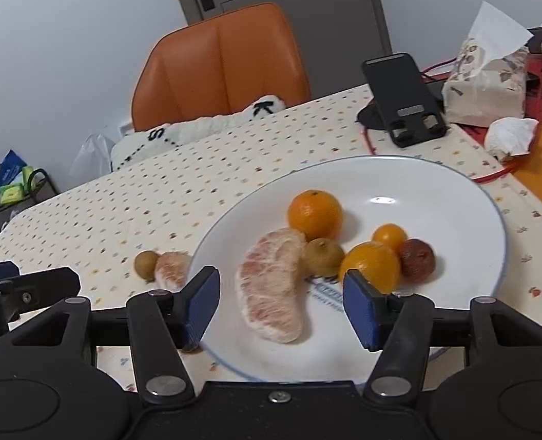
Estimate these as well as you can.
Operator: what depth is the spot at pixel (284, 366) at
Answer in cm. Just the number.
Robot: 20.4
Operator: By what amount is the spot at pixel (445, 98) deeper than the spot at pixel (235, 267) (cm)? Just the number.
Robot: 8.6
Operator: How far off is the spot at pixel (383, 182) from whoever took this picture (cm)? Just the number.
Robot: 29.2
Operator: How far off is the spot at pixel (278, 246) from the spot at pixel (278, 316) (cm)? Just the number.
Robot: 5.6
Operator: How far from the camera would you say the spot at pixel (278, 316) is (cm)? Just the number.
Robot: 22.7
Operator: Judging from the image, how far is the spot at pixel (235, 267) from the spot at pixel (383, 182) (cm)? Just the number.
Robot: 13.1
